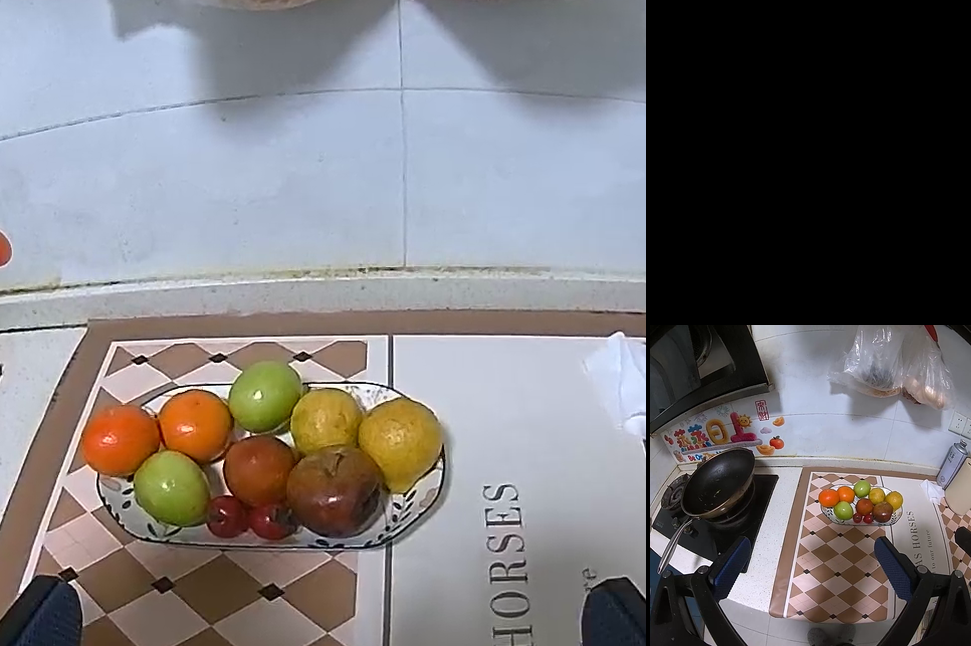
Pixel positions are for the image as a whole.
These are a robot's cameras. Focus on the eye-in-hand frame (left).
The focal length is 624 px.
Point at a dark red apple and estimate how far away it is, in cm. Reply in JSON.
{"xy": [333, 490], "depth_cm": 41.1}
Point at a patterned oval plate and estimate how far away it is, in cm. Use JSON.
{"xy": [418, 507], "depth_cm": 44.1}
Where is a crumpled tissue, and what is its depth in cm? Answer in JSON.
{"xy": [644, 387], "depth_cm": 51.1}
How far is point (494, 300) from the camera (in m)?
0.599
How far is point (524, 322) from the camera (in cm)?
59.4
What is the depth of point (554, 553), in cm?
43.0
